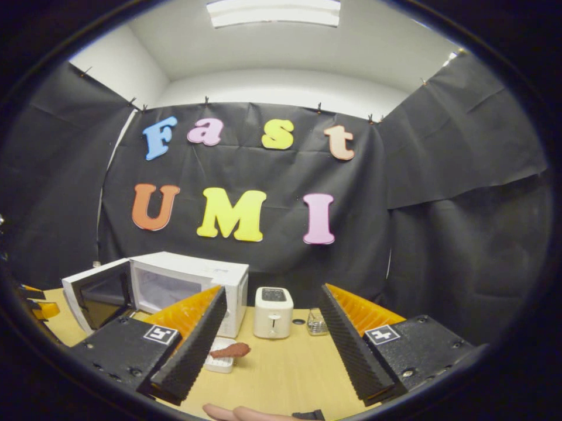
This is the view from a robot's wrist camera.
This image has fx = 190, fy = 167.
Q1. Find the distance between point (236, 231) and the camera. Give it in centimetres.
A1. Approximately 96.7 centimetres

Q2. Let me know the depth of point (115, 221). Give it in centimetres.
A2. Approximately 79.6 centimetres

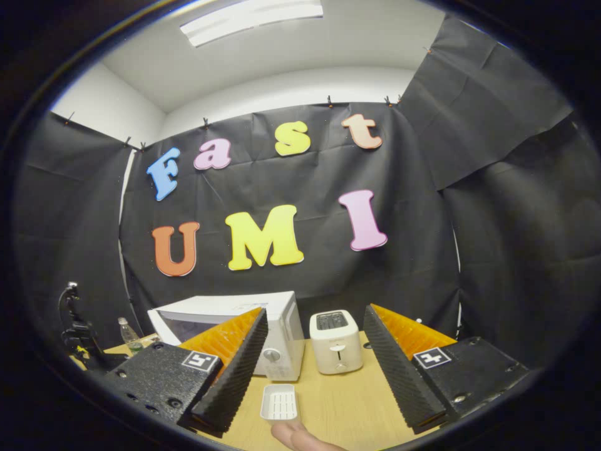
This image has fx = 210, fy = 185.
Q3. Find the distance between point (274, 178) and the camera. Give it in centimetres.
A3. Approximately 98.8 centimetres

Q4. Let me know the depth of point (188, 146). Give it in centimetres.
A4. Approximately 100.8 centimetres

